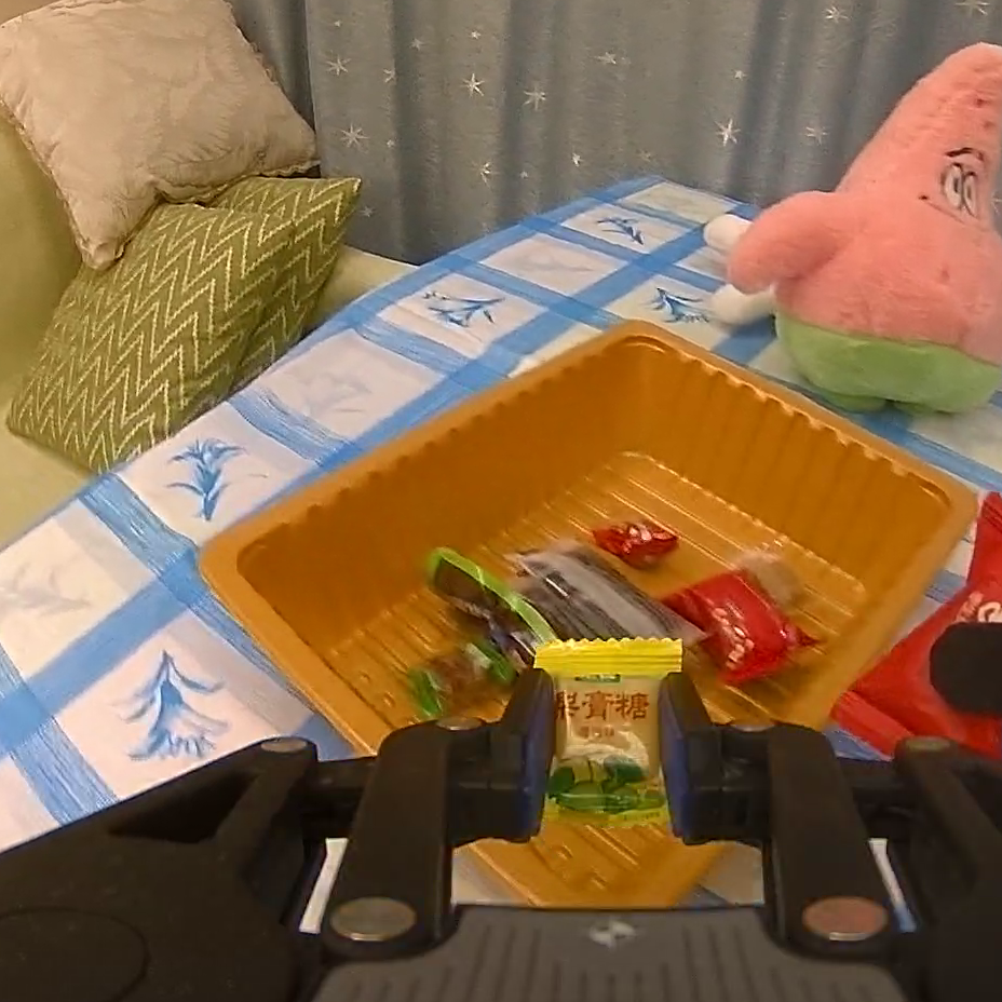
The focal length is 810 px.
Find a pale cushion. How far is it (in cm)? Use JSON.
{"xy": [136, 89], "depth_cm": 85.1}
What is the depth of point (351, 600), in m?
0.33
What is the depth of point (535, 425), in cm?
39.3
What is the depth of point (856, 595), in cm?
38.4
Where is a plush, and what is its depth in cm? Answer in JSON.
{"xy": [892, 284], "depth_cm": 42.6}
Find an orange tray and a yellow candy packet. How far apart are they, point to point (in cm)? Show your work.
Orange tray: pixel (634, 420), depth ≈ 44.3 cm
Yellow candy packet: pixel (605, 776), depth ≈ 14.2 cm
Gap across the image ≈ 9.3 cm
Depth gap = 44.3 - 14.2 = 30.1 cm
Distance = √(gap across the image² + depth gap²) = √(9.3² + 30.1²) = 31.5 cm
